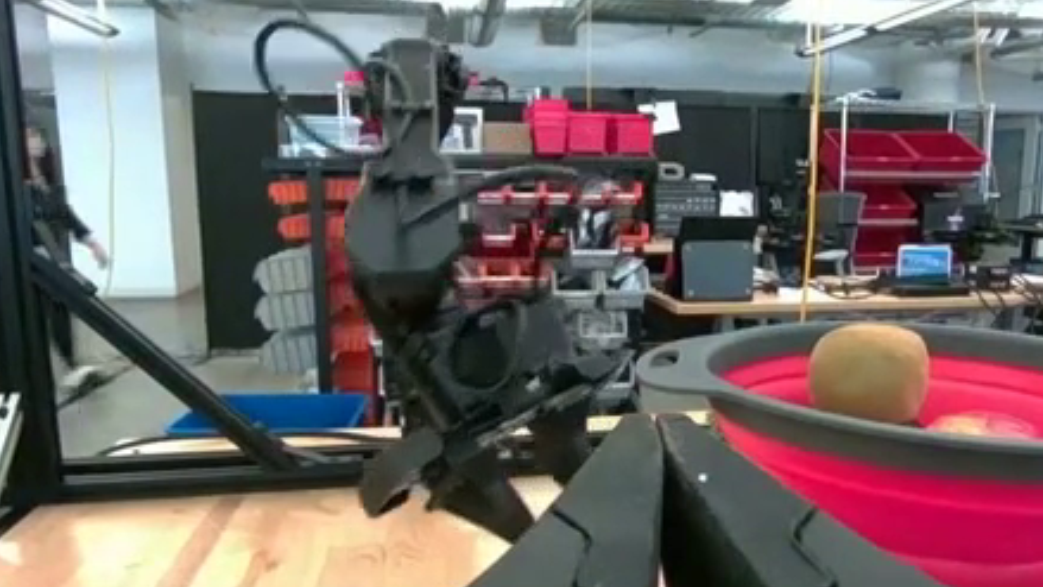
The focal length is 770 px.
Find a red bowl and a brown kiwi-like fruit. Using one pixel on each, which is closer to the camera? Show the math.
Red bowl: pixel (1008, 514), depth: about 24.2 cm
Brown kiwi-like fruit: pixel (870, 360), depth: about 32.0 cm
Compare the depths: 24.2 < 32.0
Closer: red bowl
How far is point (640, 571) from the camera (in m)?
0.063
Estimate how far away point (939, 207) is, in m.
5.033
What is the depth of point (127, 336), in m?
0.699
